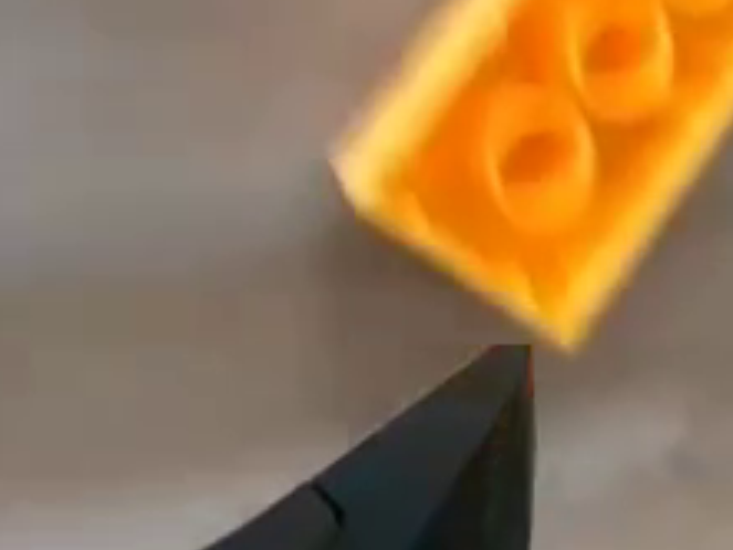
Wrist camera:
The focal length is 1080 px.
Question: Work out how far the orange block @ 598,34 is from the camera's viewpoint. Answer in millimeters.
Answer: 124

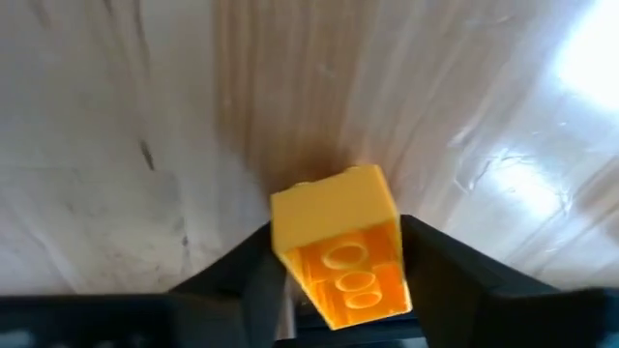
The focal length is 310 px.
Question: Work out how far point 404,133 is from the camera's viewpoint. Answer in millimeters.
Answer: 87

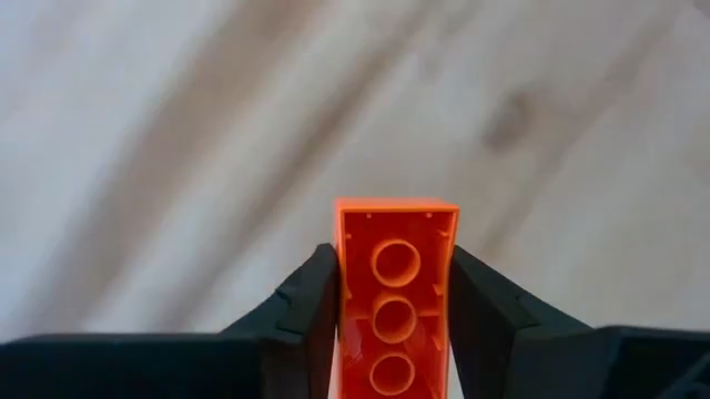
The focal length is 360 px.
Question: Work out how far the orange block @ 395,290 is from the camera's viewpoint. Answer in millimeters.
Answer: 92

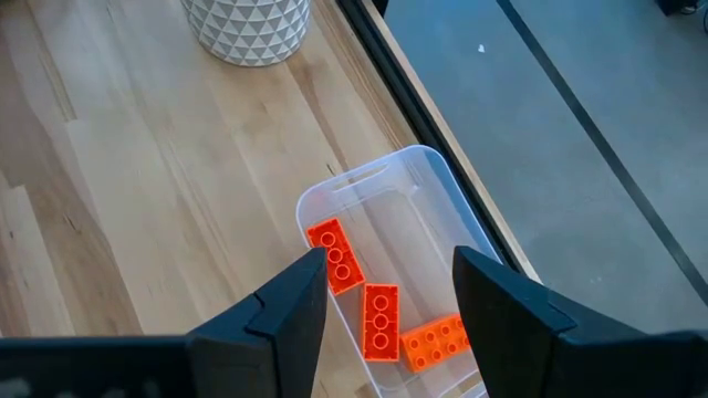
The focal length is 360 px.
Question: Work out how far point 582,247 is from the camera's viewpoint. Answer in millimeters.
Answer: 1428

